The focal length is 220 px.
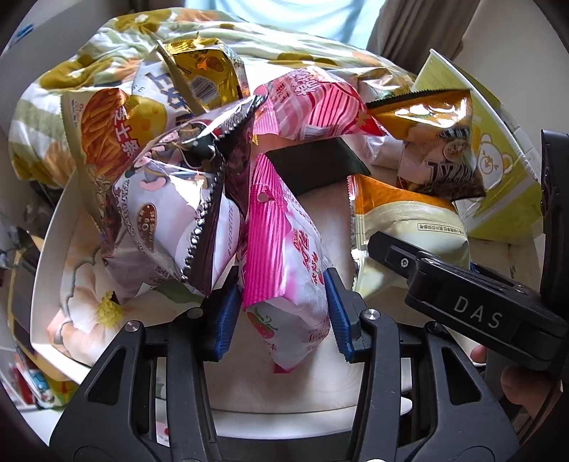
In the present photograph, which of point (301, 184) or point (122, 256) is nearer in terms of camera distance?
point (122, 256)

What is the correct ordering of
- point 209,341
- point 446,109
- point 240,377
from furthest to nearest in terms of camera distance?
point 446,109 > point 240,377 > point 209,341

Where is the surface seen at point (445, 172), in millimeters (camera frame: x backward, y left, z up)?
(-152, -142, 40)

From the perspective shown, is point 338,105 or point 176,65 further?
point 338,105

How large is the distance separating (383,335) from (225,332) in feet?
0.191

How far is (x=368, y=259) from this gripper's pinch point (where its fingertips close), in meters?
0.055

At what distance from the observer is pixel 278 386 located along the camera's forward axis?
11.0 cm

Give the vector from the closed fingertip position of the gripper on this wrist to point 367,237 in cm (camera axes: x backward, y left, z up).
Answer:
(-1.0, -5.7, 2.2)

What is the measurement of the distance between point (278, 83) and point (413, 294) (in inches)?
8.48

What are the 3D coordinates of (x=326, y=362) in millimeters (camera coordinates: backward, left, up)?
(-123, -29, -97)

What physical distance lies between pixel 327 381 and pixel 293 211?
11.6 cm

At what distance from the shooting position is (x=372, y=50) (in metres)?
1.026

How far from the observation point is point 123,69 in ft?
1.673

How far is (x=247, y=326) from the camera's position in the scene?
128mm

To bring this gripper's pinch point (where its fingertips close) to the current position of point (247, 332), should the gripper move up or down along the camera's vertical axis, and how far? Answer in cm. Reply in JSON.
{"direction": "down", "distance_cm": 3.8}

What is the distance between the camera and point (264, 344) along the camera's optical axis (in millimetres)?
124

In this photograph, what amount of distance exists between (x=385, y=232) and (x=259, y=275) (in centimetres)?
8.6

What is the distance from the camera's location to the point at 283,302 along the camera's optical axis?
77mm

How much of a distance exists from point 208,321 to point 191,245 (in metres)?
0.034

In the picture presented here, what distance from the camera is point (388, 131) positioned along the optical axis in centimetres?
17.0

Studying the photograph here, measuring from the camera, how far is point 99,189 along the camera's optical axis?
4.52 inches

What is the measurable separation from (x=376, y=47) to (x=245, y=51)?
914mm

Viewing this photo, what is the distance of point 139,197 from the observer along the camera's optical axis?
0.061 metres

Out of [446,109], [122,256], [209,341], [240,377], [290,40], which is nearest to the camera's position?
[209,341]

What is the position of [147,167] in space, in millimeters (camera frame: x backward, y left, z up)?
(-64, 48, 18)

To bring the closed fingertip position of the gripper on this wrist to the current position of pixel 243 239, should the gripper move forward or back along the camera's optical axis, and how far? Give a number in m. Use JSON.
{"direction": "back", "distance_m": 0.034}

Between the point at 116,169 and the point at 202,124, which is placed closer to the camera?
the point at 202,124
